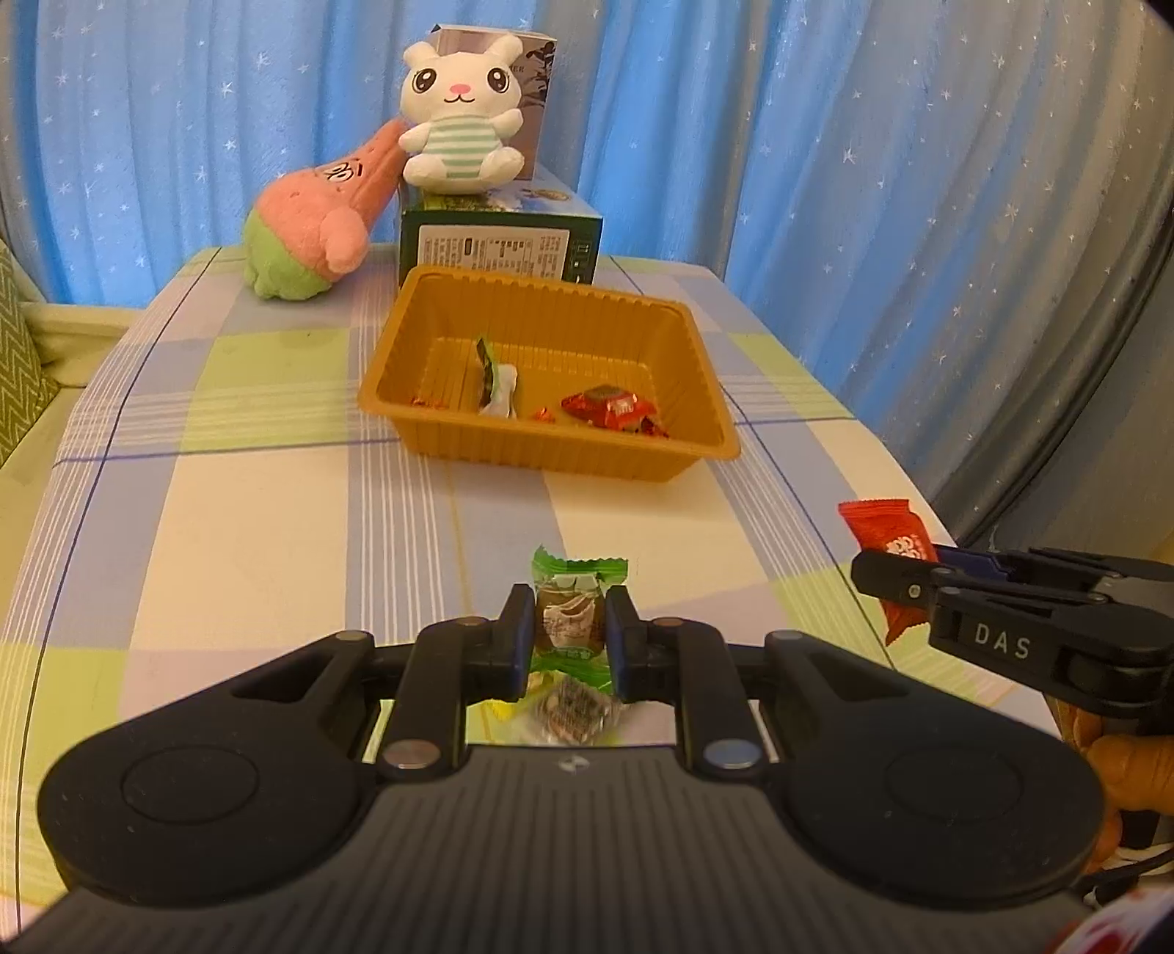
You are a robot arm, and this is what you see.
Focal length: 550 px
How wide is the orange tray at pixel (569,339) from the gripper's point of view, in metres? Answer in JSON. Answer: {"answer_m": 0.273}
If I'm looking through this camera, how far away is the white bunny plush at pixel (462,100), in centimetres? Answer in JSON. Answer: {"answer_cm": 43.8}
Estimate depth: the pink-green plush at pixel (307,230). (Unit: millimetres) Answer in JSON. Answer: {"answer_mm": 485}
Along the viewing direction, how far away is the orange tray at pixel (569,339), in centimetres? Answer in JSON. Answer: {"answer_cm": 52.9}
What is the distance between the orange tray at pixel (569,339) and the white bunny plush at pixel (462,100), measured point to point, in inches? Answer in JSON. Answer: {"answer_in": 10.5}
